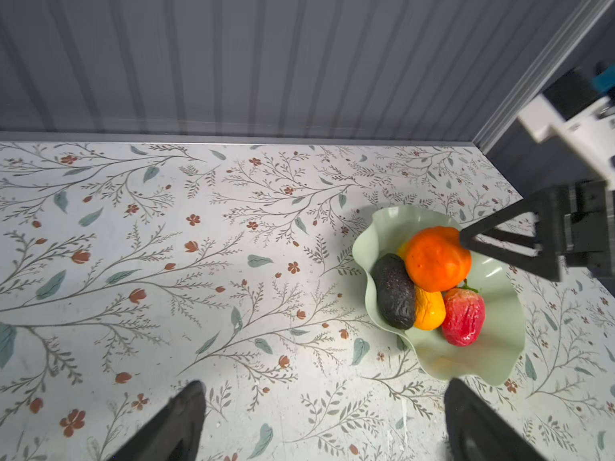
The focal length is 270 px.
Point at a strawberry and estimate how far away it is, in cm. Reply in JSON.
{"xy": [464, 302], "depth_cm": 33.6}
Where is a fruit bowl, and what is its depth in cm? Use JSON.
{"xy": [488, 357], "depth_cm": 31.0}
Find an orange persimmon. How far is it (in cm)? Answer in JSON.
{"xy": [437, 261], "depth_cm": 29.7}
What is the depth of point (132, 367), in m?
0.246
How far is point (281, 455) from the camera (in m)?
0.242
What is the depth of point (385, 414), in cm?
28.6
